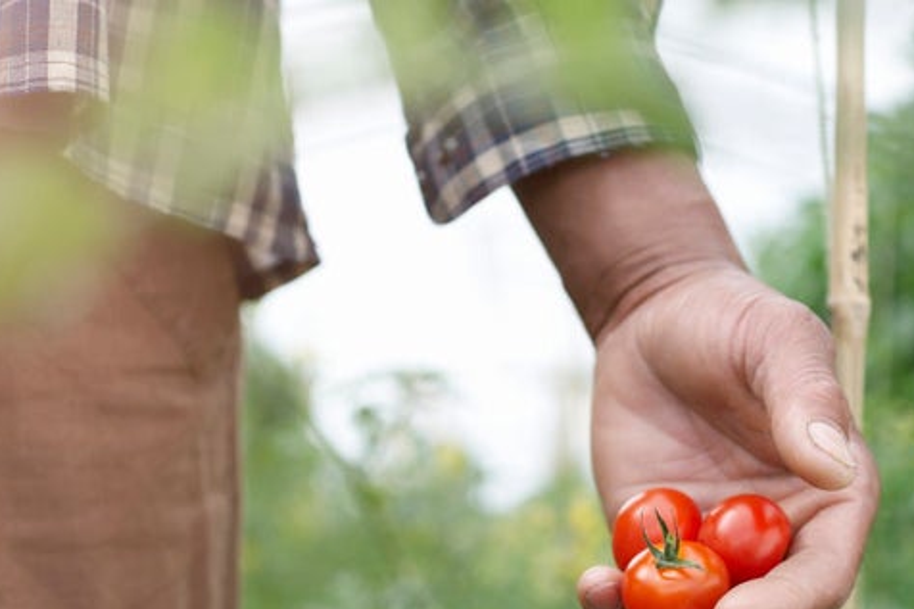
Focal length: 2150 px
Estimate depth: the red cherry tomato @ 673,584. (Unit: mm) around 689 millimetres
